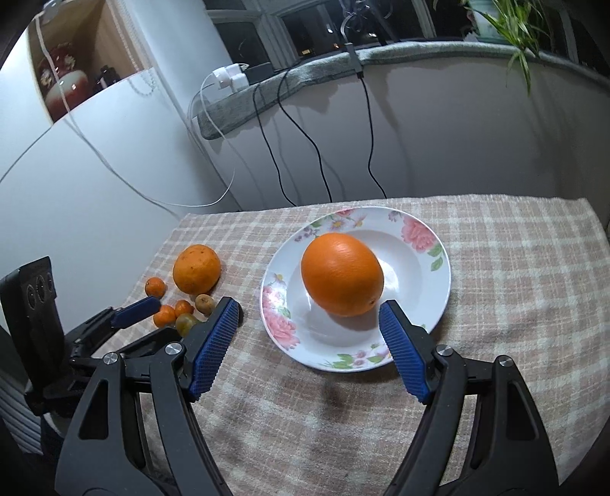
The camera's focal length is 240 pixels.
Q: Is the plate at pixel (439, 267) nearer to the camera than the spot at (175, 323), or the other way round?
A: The plate at pixel (439, 267).
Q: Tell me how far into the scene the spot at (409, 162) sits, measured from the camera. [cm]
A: 42.9 centimeters.
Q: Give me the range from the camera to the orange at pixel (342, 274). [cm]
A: 16.6 centimeters.
